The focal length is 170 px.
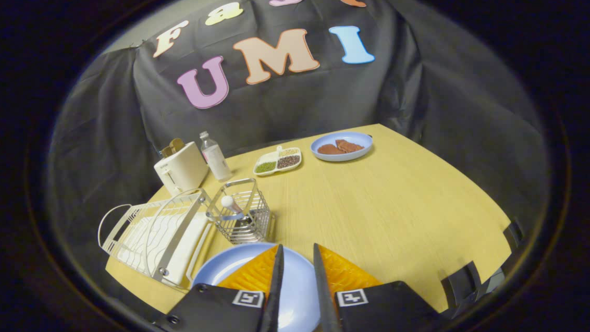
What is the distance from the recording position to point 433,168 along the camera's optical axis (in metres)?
0.315

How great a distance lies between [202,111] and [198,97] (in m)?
0.096

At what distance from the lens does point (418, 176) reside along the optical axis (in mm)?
309

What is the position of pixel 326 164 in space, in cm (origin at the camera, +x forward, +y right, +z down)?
(45.5, 8.3, -0.6)

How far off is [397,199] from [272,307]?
30.5cm

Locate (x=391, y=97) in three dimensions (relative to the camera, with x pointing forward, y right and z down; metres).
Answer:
(0.638, 0.434, -0.378)

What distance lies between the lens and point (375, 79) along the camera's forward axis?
2.003 ft

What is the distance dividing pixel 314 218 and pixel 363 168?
7.69 inches

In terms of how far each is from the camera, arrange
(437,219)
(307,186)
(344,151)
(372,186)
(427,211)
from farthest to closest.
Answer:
(344,151) > (307,186) > (372,186) > (427,211) > (437,219)

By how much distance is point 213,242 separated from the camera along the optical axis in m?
0.297

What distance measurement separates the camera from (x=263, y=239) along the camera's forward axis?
0.259 meters

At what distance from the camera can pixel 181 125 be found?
0.779 metres

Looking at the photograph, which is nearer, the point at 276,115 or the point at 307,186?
the point at 307,186

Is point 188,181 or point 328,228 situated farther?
point 188,181

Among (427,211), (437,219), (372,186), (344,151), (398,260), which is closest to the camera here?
(398,260)

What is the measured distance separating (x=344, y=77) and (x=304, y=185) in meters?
0.592

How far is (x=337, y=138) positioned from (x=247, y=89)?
1.608 ft

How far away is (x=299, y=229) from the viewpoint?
0.943 ft

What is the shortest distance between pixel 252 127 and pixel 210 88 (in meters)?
0.337

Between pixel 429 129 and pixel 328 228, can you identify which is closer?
pixel 328 228

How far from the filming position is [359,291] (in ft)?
0.186

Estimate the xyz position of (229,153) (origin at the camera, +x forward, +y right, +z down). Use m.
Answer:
(0.866, -0.352, -0.082)

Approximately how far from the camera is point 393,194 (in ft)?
0.962
